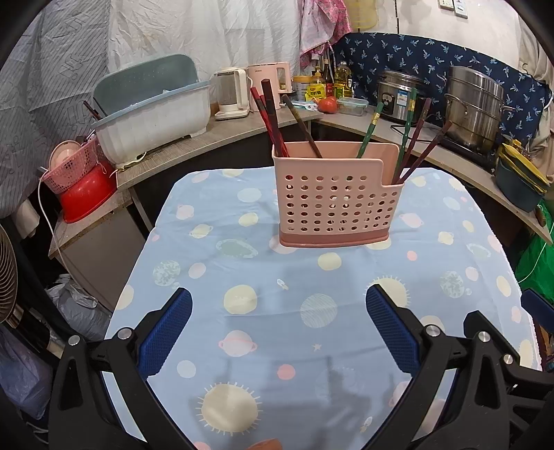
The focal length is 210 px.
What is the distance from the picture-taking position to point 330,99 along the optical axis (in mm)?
895

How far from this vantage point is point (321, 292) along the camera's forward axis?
270mm

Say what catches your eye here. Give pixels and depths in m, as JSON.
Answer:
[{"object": "table", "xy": [215, 249], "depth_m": 0.338}]

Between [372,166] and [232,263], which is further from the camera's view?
[232,263]

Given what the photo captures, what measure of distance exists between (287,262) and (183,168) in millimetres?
461

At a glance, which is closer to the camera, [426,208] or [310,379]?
[310,379]

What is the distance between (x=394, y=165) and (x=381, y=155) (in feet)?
0.09

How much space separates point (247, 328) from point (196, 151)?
0.50m

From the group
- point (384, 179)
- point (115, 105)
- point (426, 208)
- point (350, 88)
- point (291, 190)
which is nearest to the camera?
point (291, 190)

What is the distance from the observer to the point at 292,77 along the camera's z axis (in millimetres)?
1042

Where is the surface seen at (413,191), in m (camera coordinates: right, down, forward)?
(0.306, -0.074, 0.405)

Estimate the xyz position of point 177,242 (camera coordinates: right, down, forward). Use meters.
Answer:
(-0.182, 0.031, 0.358)

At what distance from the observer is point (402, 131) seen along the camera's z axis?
0.73 meters

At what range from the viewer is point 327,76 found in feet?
3.27

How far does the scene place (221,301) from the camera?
269 millimetres

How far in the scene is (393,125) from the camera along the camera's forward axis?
2.535 ft

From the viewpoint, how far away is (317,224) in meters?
0.30

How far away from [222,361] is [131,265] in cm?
60.1
